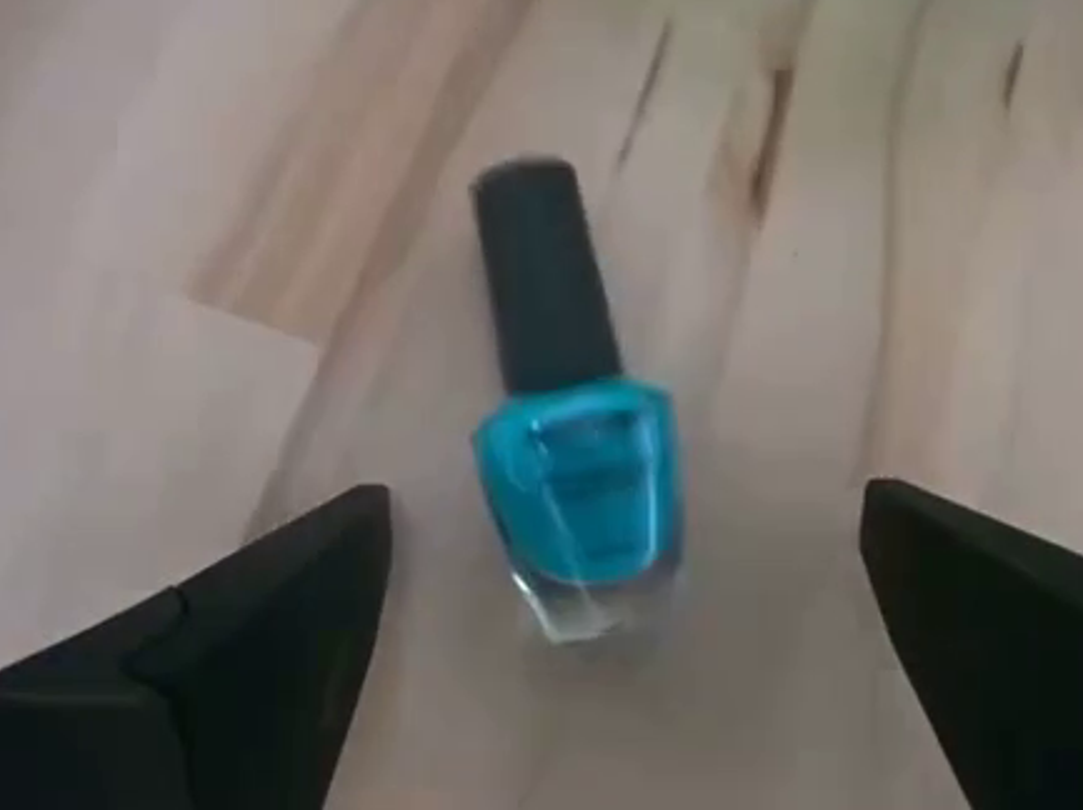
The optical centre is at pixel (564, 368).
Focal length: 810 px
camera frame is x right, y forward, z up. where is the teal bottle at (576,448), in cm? (0.2, 10.4, -1.0)
